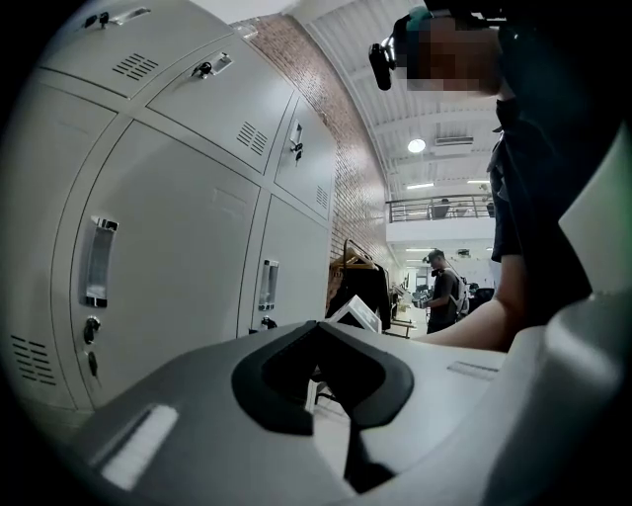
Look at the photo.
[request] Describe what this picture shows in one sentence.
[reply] A fisheye view from a gripper shows grey metal lockers on the left, a person in dark clothing with a blurred face leaning in on the right, and another person standing in a bright indoor space in the background.
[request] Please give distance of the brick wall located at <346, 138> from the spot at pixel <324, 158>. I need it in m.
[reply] 2.14
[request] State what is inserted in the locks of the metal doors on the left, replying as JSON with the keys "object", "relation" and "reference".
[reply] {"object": "keys", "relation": "in", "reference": "locker door locks"}
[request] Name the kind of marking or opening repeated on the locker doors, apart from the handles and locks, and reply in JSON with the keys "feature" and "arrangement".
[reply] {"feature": "vent slots", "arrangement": "short parallel slits grouped together"}
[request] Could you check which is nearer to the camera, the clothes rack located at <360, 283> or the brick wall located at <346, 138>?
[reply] clothes rack
